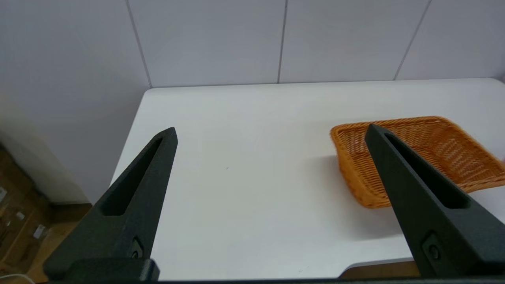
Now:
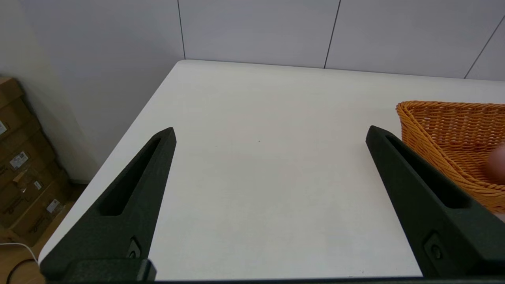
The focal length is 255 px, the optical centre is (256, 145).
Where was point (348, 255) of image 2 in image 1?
[298, 256]
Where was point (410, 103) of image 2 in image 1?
[340, 127]
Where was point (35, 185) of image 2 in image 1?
[18, 216]
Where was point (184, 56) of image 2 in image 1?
[150, 85]
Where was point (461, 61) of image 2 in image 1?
[390, 67]
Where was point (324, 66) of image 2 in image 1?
[278, 81]
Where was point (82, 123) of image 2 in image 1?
[57, 152]
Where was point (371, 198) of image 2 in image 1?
[315, 207]
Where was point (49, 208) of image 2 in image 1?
[35, 234]
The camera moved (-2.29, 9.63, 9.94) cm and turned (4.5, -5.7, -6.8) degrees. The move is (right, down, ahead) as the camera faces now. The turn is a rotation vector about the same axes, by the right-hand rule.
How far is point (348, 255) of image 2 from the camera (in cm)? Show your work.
Same point in image 1: (298, 256)
Lens distortion: small
Corrected for the turn = (298, 256) rotated by (-4.5, 5.7, 6.8) degrees = (311, 289)
Parallax in x = 311 - 348 = -37 px
Pixels from centre = 311 - 256 = 55 px
Depth = (focal length * move right - pixels from centre * move ahead) / parallax = (255 * (-2.29) - 55 * 9.94) / (-37) = (-583.95 - 546.7) / (-37) = -1130.65 / (-37) = 30.6 cm
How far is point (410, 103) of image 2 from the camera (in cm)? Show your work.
Same point in image 1: (340, 127)
Lens distortion: small
Corrected for the turn = (340, 127) rotated by (-4.5, 5.7, 6.8) degrees = (369, 159)
Parallax in y = 159 - 103 = 56 px
Pixels from centre = 159 - 145 = 14 px
Depth = (focal length * move down - pixels from centre * move ahead) / parallax = (255 * 9.63 - 14 * 9.94) / 56 = (2455.65 - 139.16) / 56 = 2316.49 / 56 = 41.4 cm
